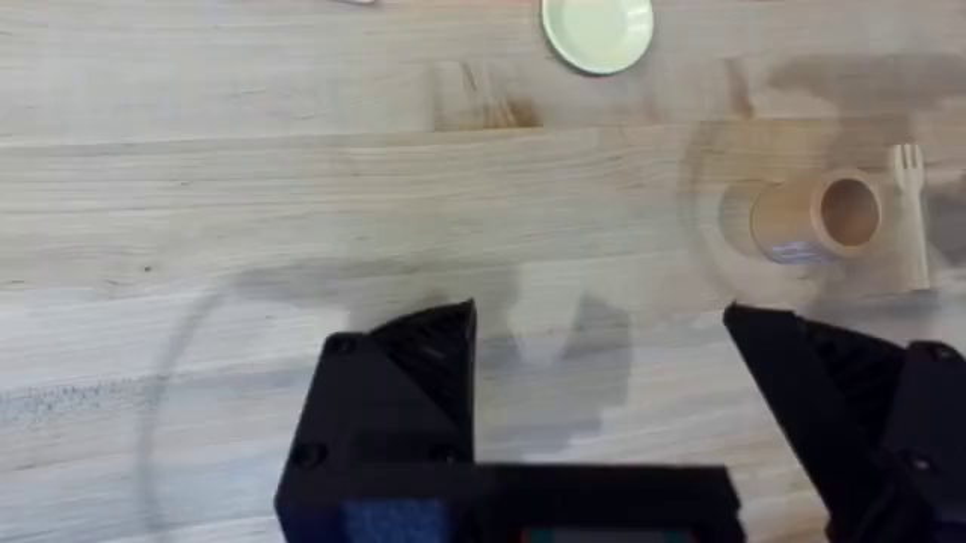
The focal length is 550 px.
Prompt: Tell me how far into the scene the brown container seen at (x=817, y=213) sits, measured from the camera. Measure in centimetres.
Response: I'd estimate 34.4 centimetres.

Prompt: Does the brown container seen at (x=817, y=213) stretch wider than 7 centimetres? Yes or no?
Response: No.

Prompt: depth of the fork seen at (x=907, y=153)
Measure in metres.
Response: Somewhere near 0.430 metres.

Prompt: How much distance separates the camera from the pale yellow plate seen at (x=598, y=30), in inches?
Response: Approximately 15.0 inches.

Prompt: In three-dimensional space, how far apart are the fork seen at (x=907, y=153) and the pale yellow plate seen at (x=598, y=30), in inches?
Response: ~10.6 inches

